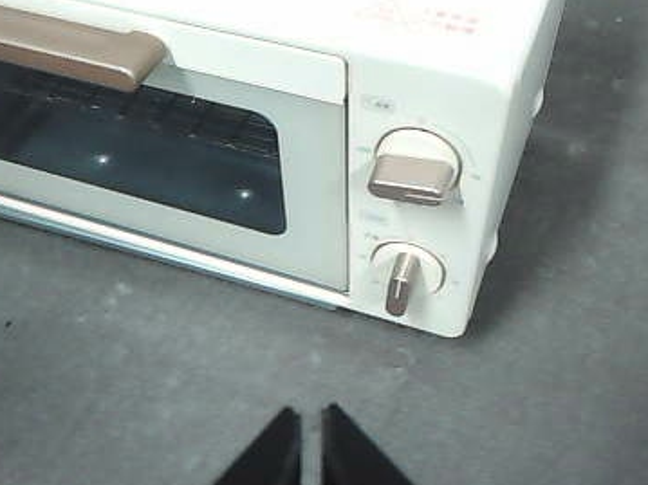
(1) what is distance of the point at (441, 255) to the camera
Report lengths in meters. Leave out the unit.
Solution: 0.384
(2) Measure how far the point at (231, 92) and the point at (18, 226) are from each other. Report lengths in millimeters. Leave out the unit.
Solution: 244
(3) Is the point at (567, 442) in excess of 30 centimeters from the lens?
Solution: Yes
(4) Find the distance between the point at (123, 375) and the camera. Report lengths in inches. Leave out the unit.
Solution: 17.9
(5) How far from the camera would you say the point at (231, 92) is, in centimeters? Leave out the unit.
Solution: 34.7
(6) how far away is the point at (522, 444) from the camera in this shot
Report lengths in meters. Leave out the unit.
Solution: 0.427
